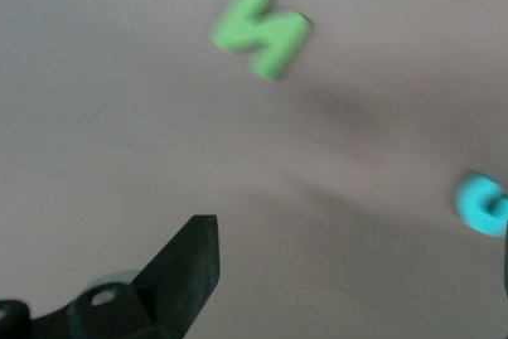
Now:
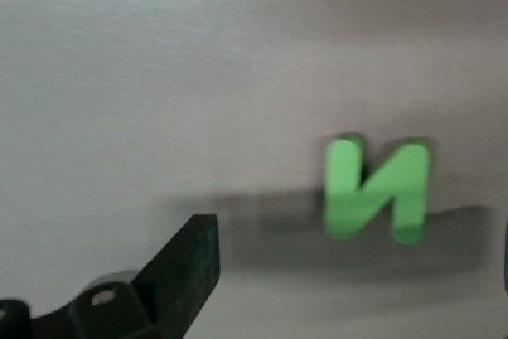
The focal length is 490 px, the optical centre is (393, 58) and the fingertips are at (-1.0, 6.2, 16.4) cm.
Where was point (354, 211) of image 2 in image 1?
[236, 33]
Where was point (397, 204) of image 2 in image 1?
[270, 50]
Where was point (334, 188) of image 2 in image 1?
[232, 10]
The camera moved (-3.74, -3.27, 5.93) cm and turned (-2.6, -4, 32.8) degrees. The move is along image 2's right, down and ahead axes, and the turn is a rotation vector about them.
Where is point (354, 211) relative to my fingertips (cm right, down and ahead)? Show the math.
In image 1: (236, 33)
Lens distortion: small
Without the rotation = (236, 33) rotated by (2.6, 4, -32.8) degrees = (276, 91)
Disparity in y = 91 - 211 = -120 px
Pixels from centre = 91 - 58 = 33 px
Depth = (focal length × move down - pixels from centre × move ahead) / disparity = (490 × (-3.27) - 33 × 5.93) / (-120) = (-1602.3 - 195.69) / (-120) = -1797.99 / (-120) = 15.0 cm
Right of the camera = (x - centre x) × depth / focal length = (354 - 393) × 15.0 / 490 = -1.2 cm
Down from the camera = (y - centre y) × depth / focal length = (211 - 58) × 15.0 / 490 = 4.7 cm
From the fingertips = (right, down, depth) - fingertips = (-1.2, 4.7, 15.0) - (-1.0, 6.2, 16.4) = (-0.2, -1.5, -1.4) cm
If I closed now, would that point be between the fingertips? maybe
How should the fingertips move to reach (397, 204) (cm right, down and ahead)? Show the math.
In image 1: (270, 50)
Lens distortion: small
Without the rotation = (270, 50) rotated by (2.6, 4, -32.8) degrees = (313, 87)
Disparity in y = 87 - 204 = -117 px
Pixels from centre = 87 - 58 = 29 px
Depth = (focal length × move down - pixels from centre × move ahead) / disparity = (490 × (-3.27) - 29 × 5.93) / (-117) = (-1602.3 - 171.97) / (-117) = -1774.27 / (-117) = 15.2 cm
Right of the camera = (x - centre x) × depth / focal length = (397 - 393) × 15.2 / 490 = 0.1 cm
Down from the camera = (y - centre y) × depth / focal length = (204 - 58) × 15.2 / 490 = 4.5 cm
From the fingertips = (right, down, depth) - fingertips = (0.1, 4.5, 15.2) - (-1.0, 6.2, 16.4) = (1.1, -1.7, -1.2) cm
If I closed now, would that point be between the fingertips? maybe
